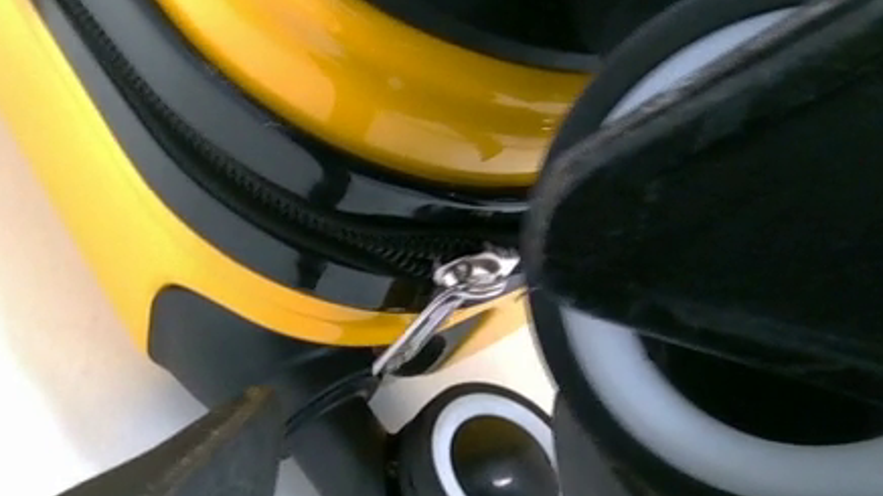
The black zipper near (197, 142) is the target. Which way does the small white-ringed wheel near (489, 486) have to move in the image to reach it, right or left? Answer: left
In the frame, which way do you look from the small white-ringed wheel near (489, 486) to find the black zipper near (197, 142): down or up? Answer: up
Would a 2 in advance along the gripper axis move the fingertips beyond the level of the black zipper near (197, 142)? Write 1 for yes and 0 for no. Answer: 1
